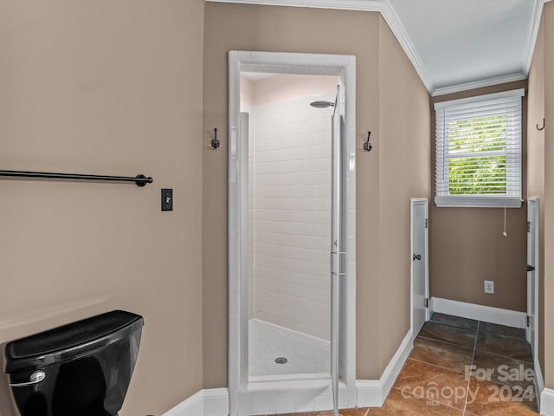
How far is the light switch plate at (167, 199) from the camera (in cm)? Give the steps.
Opposite edges: (167, 188), (167, 211)
Actual span ≈ 12.2 cm
Span in the image = 211 - 188 = 23 px
Focal length ≈ 320 px
Depth = focal length * actual span / span in the image = 320 * 12.2 / 23 = 169.7 cm
